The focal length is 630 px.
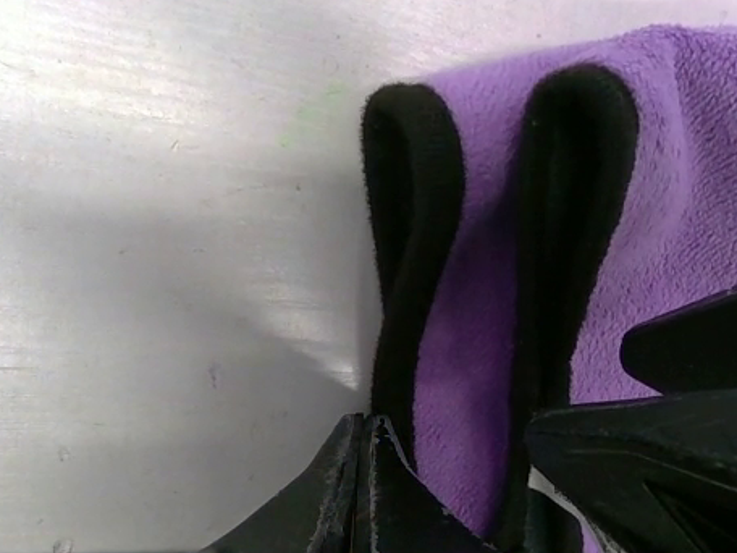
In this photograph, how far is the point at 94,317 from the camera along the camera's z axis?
0.123 meters

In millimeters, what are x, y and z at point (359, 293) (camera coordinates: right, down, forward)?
(-2, 4, 143)

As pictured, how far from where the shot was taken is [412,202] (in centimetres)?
13.0

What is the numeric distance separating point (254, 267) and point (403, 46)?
57 millimetres

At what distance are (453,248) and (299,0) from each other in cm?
5.7

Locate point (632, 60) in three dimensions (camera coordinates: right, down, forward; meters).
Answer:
(0.054, -0.044, 0.128)

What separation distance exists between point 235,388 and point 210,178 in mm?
44

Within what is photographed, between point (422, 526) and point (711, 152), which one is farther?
point (711, 152)

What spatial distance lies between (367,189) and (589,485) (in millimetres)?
72

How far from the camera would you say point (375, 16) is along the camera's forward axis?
0.134 metres

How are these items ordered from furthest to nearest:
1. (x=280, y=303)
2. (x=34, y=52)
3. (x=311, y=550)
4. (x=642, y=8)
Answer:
(x=642, y=8) > (x=280, y=303) > (x=34, y=52) > (x=311, y=550)

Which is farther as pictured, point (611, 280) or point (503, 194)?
point (611, 280)

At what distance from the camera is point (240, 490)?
139 millimetres

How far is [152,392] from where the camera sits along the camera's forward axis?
12.9 centimetres

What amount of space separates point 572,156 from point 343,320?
60mm

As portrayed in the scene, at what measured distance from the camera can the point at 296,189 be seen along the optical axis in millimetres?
134

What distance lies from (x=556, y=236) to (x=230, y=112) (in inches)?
2.74

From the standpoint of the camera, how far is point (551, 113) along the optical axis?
0.121 m

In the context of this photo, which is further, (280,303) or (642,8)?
(642,8)

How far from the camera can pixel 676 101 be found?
13.4cm

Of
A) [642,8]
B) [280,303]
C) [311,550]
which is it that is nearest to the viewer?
[311,550]

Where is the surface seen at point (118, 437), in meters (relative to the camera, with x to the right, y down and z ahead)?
(-0.051, 0.033, 0.128)

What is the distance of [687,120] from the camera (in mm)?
139
